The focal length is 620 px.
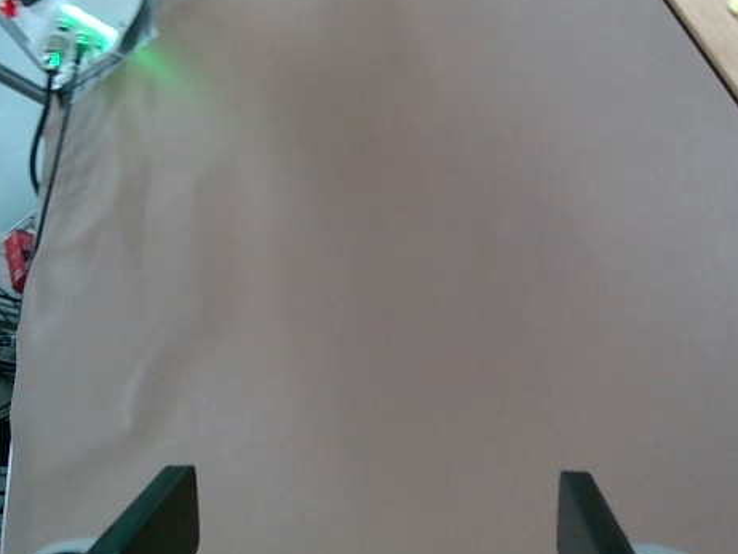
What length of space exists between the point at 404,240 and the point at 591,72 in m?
0.212

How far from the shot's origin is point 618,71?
1.572 ft

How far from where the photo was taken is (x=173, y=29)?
91.2 cm

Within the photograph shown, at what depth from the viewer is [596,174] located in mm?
462

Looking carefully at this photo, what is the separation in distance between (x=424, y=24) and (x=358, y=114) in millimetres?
113

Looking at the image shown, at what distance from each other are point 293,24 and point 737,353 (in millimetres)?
612

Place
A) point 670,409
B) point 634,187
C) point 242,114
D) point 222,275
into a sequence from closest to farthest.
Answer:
1. point 670,409
2. point 634,187
3. point 222,275
4. point 242,114

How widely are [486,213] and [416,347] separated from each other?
0.126 m

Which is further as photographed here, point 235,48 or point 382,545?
point 235,48

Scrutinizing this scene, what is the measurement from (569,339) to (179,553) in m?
0.346

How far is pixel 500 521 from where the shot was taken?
1.394 ft

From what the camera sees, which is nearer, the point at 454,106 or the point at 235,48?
the point at 454,106

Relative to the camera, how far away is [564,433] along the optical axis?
41.8 centimetres

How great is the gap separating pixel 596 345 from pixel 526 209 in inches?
4.97

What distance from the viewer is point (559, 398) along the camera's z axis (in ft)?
1.401

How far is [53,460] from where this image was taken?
73.8cm

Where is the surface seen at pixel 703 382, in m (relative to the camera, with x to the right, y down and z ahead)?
(0.213, 0.067, 0.377)

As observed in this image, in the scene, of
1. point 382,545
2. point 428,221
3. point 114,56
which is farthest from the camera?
point 114,56

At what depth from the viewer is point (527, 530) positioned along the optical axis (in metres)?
0.412

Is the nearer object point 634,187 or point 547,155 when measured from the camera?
point 634,187

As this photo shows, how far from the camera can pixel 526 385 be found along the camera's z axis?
444 millimetres

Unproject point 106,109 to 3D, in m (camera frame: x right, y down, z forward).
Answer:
(-0.389, -0.250, 0.946)

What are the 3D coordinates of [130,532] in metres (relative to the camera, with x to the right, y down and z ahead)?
(-0.046, 0.049, 0.124)
